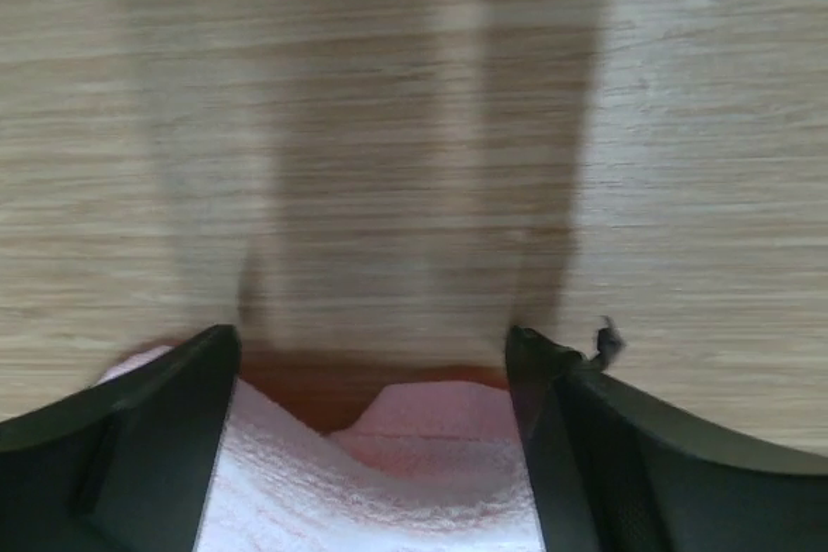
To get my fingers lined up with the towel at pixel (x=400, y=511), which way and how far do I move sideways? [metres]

0.009 m right, roughly.

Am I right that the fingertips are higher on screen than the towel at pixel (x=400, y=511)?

Yes.

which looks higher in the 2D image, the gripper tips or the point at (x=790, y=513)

In the 2D image, the gripper tips appear higher than the point at (x=790, y=513).

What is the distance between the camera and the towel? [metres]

Its depth is about 0.152 m.

